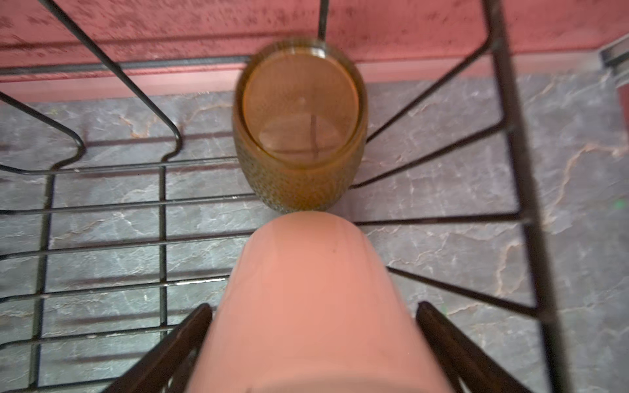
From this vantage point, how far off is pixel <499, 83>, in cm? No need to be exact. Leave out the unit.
7

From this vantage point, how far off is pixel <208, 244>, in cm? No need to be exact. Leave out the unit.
17

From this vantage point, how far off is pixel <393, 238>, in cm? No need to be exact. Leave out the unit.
18

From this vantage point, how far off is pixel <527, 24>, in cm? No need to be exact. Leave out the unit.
19

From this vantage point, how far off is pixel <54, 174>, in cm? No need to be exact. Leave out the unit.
16

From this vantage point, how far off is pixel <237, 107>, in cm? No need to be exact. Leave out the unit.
8

